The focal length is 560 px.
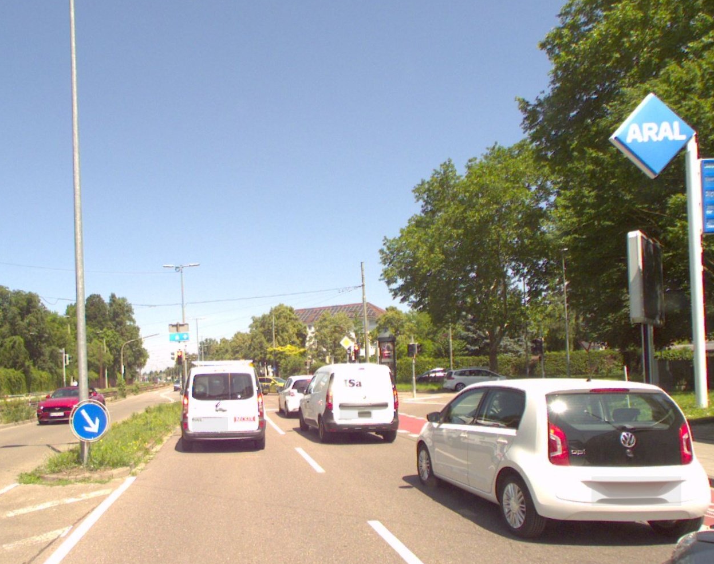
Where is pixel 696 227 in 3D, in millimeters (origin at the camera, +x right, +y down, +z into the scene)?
(8085, -1152, 16699)

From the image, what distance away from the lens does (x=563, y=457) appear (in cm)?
530

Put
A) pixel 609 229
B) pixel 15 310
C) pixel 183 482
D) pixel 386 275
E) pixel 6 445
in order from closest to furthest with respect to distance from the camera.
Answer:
pixel 183 482
pixel 6 445
pixel 609 229
pixel 386 275
pixel 15 310

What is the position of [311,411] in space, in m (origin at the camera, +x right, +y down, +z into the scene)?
(-1.19, 3.17, 13.68)

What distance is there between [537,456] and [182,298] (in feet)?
103

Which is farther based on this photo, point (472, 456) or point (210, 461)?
point (210, 461)

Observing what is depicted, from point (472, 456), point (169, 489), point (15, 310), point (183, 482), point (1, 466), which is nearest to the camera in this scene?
point (472, 456)

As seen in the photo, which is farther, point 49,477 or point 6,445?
point 6,445

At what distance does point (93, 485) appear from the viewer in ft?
23.1

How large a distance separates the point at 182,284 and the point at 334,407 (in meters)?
24.7

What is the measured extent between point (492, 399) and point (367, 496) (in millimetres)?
1900

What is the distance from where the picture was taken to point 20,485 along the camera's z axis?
22.8 ft

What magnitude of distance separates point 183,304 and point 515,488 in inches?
1224

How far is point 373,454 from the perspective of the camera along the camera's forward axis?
10.4m

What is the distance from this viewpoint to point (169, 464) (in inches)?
347

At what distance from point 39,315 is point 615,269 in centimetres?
6633

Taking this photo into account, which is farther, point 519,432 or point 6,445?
point 6,445

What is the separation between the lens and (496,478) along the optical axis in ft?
19.4

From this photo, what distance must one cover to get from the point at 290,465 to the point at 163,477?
2219 mm

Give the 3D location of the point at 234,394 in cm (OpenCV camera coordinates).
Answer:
(-249, 219, 1080)

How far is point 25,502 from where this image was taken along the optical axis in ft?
19.3

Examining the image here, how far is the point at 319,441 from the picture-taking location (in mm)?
12436

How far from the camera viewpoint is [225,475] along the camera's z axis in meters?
7.91
